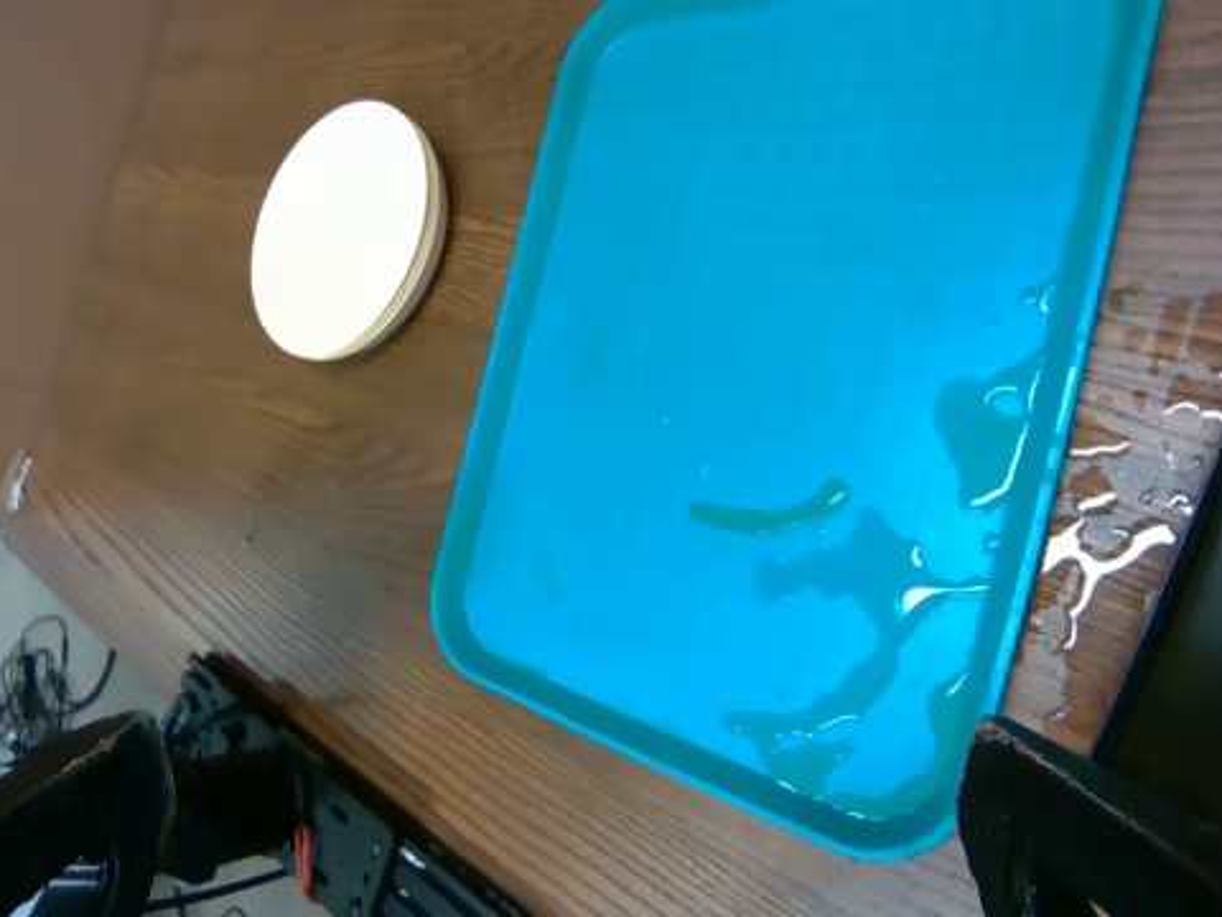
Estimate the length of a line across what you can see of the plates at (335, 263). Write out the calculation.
Real size ≈ 18.5 cm
Edges: (291, 352), (409, 115)
Apparent size = sqrt((409 - 291)^2 + (352 - 115)^2) = 265 px
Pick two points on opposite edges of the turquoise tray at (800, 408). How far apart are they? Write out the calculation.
Real size ≈ 30.1 cm
Edges: (506, 303), (1062, 442)
Apparent size = sqrt((1062 - 506)^2 + (442 - 303)^2) = 573 px
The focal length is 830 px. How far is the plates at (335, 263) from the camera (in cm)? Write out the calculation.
Distance from the camera = focal length * real size / apparent size = 830 * 18.5 / 265 = 57.9 cm
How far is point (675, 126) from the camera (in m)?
0.464
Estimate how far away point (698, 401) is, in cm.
42.8
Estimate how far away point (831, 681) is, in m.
0.366
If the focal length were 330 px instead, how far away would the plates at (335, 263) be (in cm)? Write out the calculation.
Distance from the camera = focal length * real size / apparent size = 330 * 18.5 / 265 = 23.0 cm
